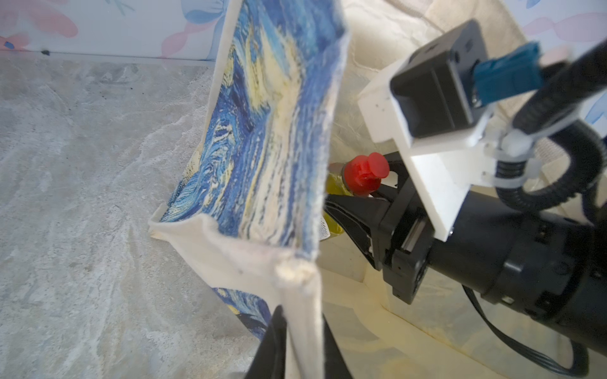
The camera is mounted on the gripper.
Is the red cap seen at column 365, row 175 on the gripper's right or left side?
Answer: Right, judging by the image.
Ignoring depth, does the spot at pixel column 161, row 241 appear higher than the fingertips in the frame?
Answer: Yes.
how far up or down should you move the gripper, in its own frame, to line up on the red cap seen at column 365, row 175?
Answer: Shift 0.022 m up.
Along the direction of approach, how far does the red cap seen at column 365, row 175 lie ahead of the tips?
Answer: 0.097 m from the fingertips.
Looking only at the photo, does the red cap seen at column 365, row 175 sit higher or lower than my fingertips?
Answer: In the photo, the red cap seen at column 365, row 175 appears higher than the fingertips.
